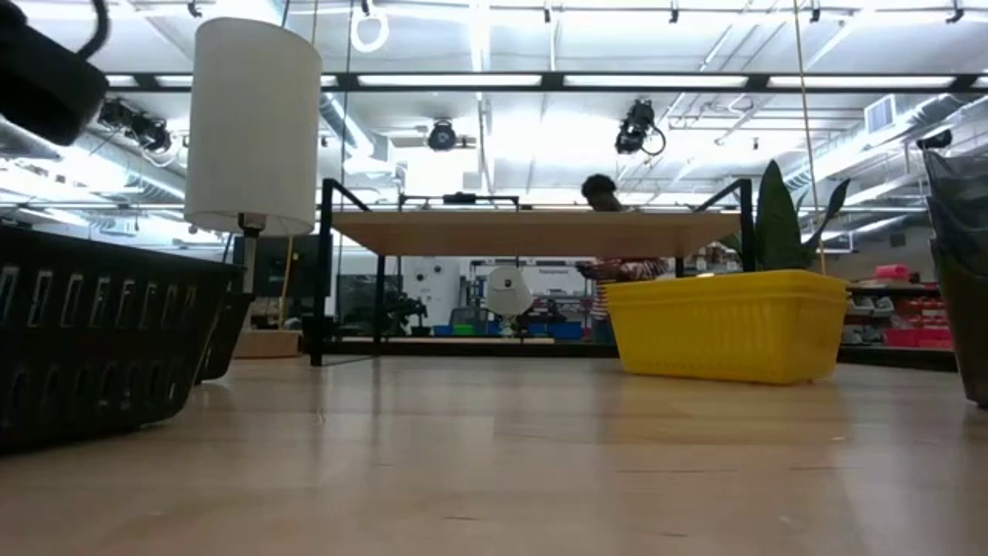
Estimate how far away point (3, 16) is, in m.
0.261
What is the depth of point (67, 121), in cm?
28.5
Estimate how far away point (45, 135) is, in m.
0.296
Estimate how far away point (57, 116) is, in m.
0.283
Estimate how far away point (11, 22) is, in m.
0.262
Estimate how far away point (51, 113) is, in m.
0.281
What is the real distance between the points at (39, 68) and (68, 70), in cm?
1.3
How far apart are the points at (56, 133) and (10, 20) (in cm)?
5.9
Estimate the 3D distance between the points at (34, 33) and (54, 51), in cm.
1.1
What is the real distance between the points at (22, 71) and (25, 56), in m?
0.009
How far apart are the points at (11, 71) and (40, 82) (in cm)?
1.3
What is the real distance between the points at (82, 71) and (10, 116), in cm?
5.3
